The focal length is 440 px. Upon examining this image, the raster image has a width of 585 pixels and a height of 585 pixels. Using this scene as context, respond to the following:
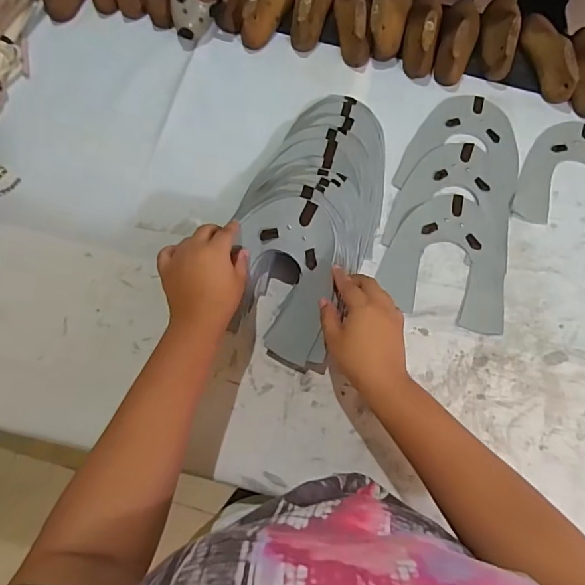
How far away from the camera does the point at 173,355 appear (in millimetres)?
400

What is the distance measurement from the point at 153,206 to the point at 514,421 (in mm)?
495

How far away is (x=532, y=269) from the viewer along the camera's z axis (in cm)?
52.4

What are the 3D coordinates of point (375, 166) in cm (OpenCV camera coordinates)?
(10.6, -16.0, 54.4)

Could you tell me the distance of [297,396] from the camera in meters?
0.50

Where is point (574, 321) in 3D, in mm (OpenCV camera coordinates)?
(336, 34, 506)

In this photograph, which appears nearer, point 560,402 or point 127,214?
point 560,402

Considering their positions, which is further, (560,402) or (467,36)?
(467,36)

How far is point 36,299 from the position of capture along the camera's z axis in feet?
1.75

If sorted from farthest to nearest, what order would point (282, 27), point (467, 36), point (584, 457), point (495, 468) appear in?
point (282, 27)
point (467, 36)
point (584, 457)
point (495, 468)

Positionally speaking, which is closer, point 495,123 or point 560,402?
point 560,402

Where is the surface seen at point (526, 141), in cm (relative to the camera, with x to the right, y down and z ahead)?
(31.0, -20.0, 55.5)

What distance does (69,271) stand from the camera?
0.54 m

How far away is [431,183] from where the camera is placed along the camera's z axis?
551 millimetres

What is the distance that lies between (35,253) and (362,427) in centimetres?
43.4

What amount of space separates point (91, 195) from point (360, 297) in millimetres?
366

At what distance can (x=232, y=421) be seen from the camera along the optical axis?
19.28 inches

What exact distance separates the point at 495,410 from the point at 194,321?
34.5 cm

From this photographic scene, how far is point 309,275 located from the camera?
48.3 cm

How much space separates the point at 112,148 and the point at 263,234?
9.71 inches

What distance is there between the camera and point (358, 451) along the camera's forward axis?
1.575 feet

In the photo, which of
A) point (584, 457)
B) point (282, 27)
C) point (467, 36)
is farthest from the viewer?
point (282, 27)

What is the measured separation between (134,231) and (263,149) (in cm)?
19.1
